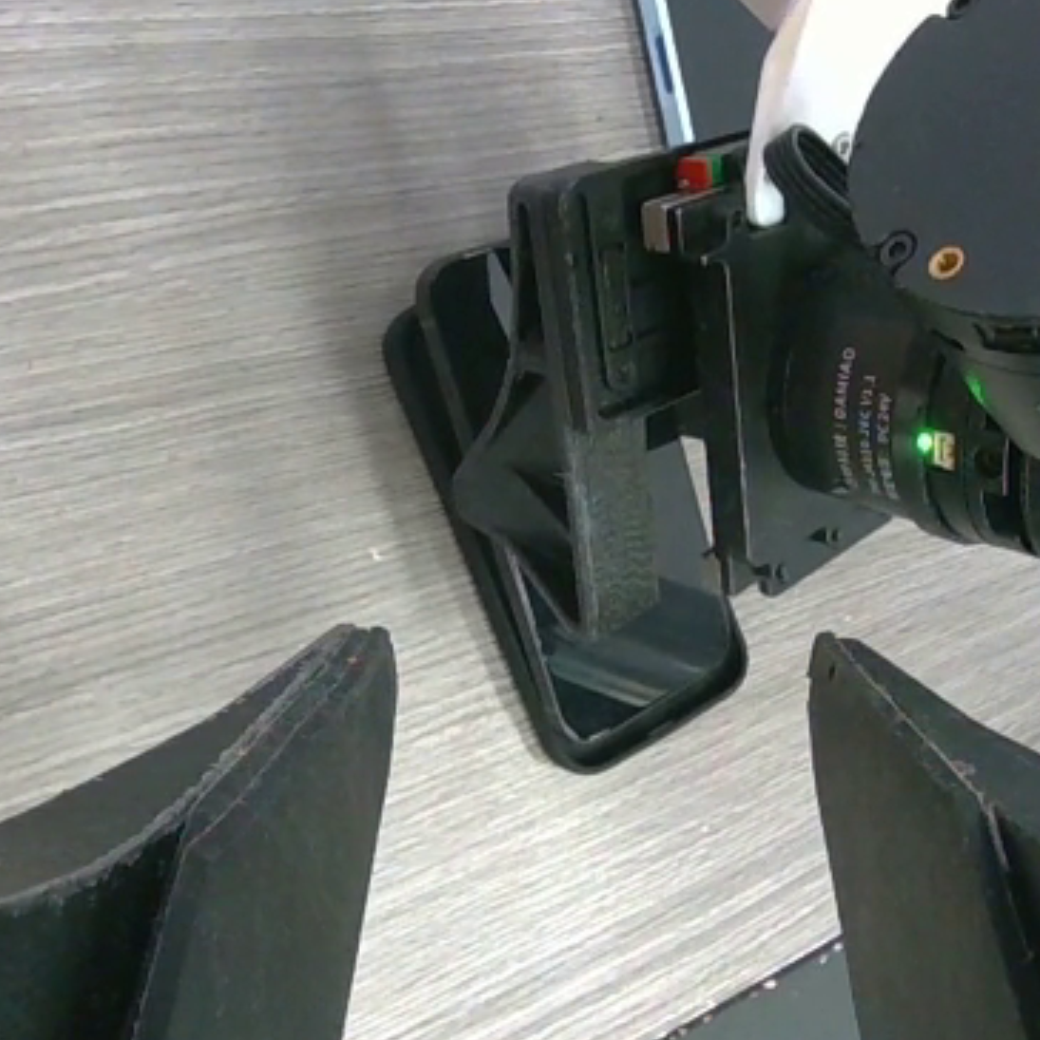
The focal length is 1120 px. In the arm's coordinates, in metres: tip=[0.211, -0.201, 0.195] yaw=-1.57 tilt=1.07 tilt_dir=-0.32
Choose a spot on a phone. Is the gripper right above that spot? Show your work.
Phone: at (708, 41)
Spot straight below the gripper: (274, 656)
Gap right in the image ≈ 0.132 m
Gap up in the image ≈ 0.205 m
Image right, in the arm's axes = (cos(yaw), sin(yaw)) = (cos(-1.57), sin(-1.57)) = (0.001, -1.000)
Image up, in the arm's axes = (-sin(yaw), cos(yaw)) = (1.000, 0.001)
Move = gap right × image right + gap up × image up = 0.132 × (0.001, -1.000) + 0.205 × (1.000, 0.001) = (0.205, -0.132) m
Goal = tip + move = (0.211, -0.201) + (0.205, -0.132) = (0.416, -0.333) m
Distance to move = √(0.205² + (-0.132)²) = 0.244 m
Lined up (within 0.02 m)? 0.244 ≥ 0.02, so no
